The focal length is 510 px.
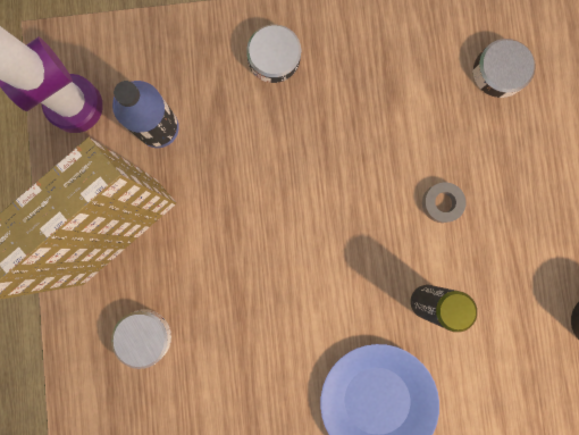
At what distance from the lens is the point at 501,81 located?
0.80 meters

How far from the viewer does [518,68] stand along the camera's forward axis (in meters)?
0.80

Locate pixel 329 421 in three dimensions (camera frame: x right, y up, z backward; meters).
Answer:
(0.059, -0.304, -0.772)

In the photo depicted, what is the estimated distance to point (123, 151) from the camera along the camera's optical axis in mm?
808

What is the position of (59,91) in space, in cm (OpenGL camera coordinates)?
(-31.9, 17.5, -69.1)

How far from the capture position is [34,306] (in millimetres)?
1645

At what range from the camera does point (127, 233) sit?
72.7cm

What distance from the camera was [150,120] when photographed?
0.68 m

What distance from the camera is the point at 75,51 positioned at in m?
0.82

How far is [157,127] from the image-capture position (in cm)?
71.0

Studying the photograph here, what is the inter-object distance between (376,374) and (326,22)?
0.56 meters

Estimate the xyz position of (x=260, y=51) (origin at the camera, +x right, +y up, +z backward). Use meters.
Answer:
(-0.045, 0.257, -0.790)

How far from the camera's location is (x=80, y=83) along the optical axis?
0.78 meters
